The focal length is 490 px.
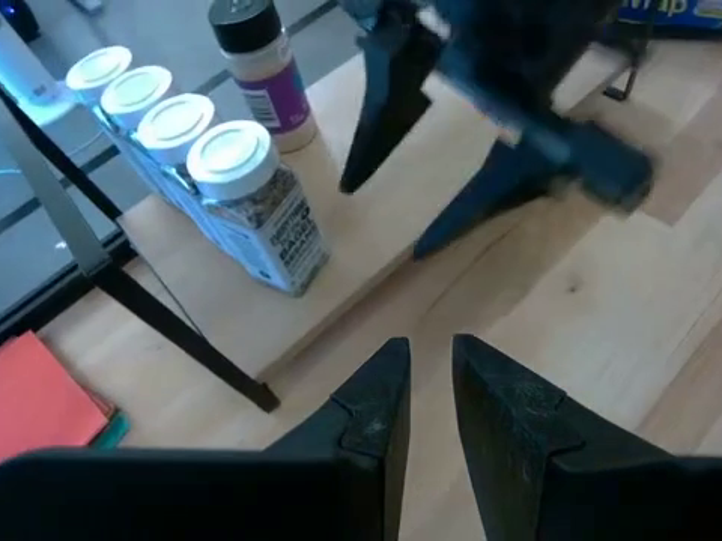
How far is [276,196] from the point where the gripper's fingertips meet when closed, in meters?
0.170

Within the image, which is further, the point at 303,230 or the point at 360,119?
the point at 303,230

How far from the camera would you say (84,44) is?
2.398m

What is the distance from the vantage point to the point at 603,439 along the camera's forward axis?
0.195ft

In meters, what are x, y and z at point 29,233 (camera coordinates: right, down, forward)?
(-1.126, -0.125, 1.690)

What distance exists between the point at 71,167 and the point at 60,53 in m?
2.574

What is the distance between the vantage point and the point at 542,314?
1.071 ft

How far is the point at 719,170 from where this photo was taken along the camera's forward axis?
14.22 inches

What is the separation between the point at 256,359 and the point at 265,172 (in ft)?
0.392

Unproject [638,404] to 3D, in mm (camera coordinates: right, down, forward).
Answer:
(167, 81, 283)

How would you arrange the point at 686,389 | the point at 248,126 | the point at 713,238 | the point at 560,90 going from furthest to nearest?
the point at 560,90 > the point at 713,238 > the point at 686,389 > the point at 248,126

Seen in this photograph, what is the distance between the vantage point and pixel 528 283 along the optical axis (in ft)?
1.120

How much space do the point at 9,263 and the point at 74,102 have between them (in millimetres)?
811

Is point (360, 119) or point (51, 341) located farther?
point (51, 341)

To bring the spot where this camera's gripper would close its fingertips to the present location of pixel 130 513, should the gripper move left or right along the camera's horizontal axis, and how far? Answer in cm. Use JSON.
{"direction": "left", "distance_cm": 3.2}

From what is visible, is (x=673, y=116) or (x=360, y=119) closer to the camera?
(x=360, y=119)

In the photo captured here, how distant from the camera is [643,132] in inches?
15.64

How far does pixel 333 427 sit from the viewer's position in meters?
0.065

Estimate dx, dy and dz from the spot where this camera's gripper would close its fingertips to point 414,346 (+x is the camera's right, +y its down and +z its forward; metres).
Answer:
(0.022, 0.032, 0.224)

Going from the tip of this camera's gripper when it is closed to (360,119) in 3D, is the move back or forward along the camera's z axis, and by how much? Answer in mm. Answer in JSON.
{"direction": "forward", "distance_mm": 147}

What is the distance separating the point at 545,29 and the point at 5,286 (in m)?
1.822

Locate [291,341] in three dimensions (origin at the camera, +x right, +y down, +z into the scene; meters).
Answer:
(-0.043, 0.044, 0.303)

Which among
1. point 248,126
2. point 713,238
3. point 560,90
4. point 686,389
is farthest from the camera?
point 560,90

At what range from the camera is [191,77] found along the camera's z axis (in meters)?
2.050

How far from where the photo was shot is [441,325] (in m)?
0.337

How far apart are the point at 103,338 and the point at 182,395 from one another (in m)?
0.094

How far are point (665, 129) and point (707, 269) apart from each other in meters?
0.140
